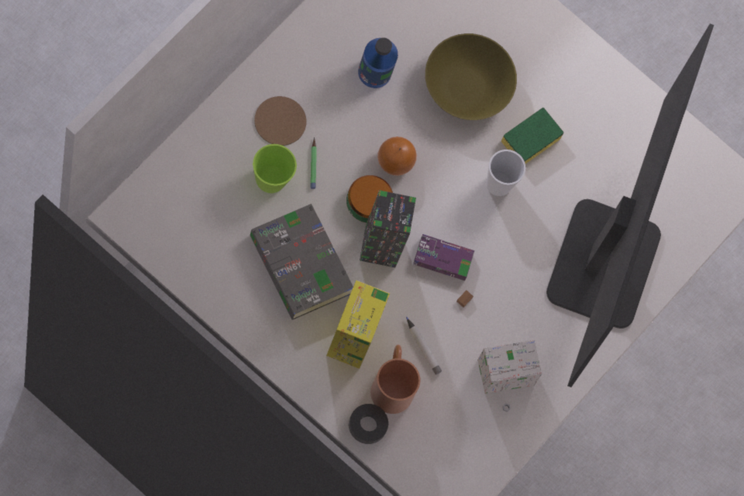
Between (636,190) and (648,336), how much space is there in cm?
103.8

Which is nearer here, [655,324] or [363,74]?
[363,74]

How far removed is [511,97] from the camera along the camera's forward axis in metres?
5.54

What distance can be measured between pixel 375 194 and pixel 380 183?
24 millimetres

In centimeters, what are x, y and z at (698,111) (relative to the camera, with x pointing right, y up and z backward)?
(71.8, 29.9, -652.3)

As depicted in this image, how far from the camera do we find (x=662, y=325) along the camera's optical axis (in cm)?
635.4

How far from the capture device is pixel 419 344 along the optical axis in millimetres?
5408

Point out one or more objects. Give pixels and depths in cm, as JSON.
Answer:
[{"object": "bottle", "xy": [377, 63], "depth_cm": 547.2}, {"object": "pencil", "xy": [313, 165], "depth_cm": 549.4}]

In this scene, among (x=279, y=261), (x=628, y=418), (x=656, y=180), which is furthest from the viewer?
(x=628, y=418)

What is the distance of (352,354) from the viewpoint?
533.1 centimetres

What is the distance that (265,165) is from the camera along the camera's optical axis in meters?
5.49

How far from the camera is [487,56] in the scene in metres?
5.59

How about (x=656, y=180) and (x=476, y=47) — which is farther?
(x=476, y=47)

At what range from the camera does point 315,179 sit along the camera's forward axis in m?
5.49

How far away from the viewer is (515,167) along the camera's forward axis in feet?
18.03

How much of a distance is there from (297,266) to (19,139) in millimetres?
1123

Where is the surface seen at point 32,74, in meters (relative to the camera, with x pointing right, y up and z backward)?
(-0.728, 0.371, -6.354)

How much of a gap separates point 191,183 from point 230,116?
15.2 cm
